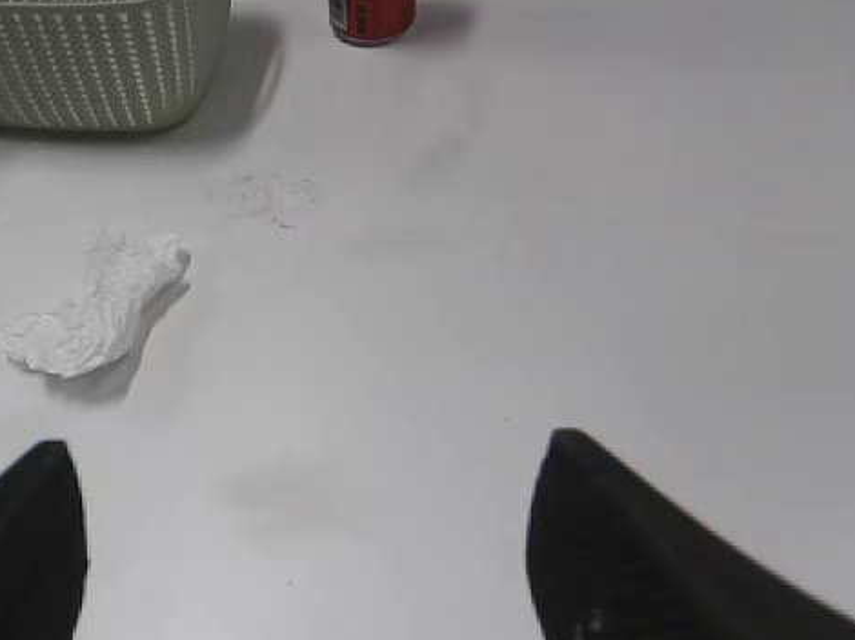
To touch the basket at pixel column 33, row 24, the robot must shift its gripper 13 cm to the left, 2 cm up and 37 cm forward.
